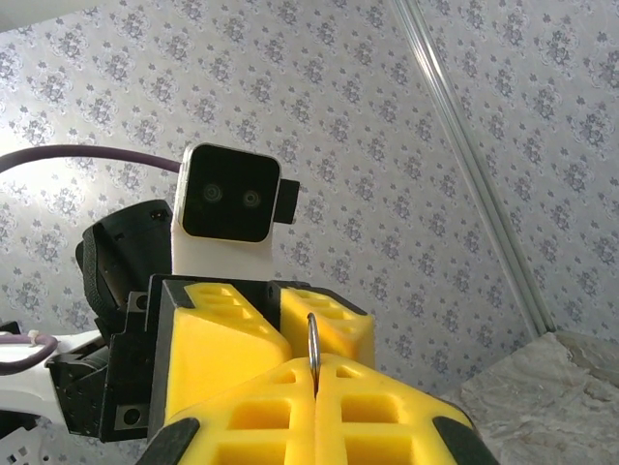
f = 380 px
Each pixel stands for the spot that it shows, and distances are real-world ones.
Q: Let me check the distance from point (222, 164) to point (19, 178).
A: 675 millimeters
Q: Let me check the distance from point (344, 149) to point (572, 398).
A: 569 millimeters
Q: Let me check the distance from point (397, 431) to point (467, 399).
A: 715 millimeters
